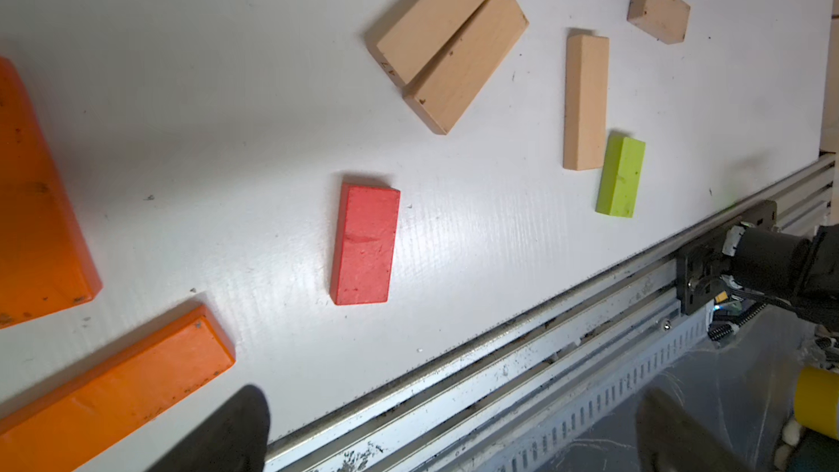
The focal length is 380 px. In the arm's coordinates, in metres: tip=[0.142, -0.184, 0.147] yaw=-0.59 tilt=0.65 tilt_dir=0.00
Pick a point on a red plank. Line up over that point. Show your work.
Red plank: at (364, 243)
Going straight down, the gripper lands at: (321, 263)
Gap right in the picture: about 0.019 m
Gap up in the picture: about 0.011 m
Picture right, in the arm's axes = (cos(yaw), sin(yaw)) = (cos(-0.59), sin(-0.59)) = (0.831, -0.556)
Picture up, in the arm's axes = (-sin(yaw), cos(yaw)) = (0.556, 0.831)
Move = gap right * picture right + gap up * picture up = 0.019 * (0.831, -0.556) + 0.011 * (0.556, 0.831) = (0.022, -0.001) m
Target = tip + move = (0.142, -0.184) + (0.022, -0.001) = (0.164, -0.185) m
Distance to move = sqrt(0.022^2 + (-0.001)^2) = 0.022 m
Lined up before the move (within 0.02 m)? 0.022 >= 0.02, so no
